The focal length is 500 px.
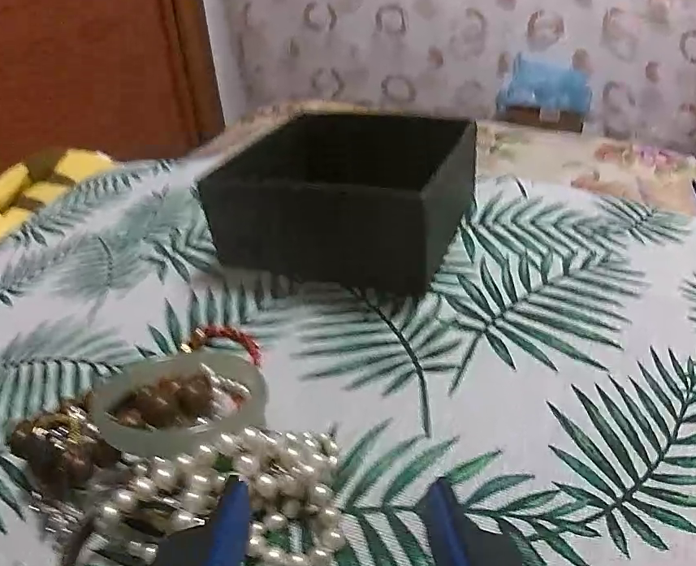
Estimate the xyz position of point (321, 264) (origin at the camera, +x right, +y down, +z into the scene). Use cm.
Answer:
(-1.4, -1.0, 26.0)

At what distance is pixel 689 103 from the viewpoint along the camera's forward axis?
160.6 cm

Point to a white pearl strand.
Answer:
[275,494]

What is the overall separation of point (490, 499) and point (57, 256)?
1.152 ft

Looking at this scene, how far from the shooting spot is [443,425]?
182mm

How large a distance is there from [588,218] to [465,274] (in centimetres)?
11.1

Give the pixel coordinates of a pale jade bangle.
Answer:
[178, 416]

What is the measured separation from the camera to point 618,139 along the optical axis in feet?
6.01

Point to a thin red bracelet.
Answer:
(231,335)

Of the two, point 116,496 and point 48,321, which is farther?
point 48,321

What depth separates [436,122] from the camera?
31.4 centimetres

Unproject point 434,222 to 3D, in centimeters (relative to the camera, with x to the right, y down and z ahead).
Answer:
(4.1, -3.0, 23.8)

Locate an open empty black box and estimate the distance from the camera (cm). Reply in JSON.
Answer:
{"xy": [340, 209], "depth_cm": 23.5}

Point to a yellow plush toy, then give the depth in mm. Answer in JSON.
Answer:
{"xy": [15, 201], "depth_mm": 655}

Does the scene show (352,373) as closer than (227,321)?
Yes

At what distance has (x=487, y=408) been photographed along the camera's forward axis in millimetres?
187

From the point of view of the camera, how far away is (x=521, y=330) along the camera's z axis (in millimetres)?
222

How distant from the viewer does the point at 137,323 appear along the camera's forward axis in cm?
25.6

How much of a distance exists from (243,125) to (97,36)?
527 mm

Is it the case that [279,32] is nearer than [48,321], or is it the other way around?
[48,321]

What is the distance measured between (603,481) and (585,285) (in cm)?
12.1

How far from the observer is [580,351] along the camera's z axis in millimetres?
207
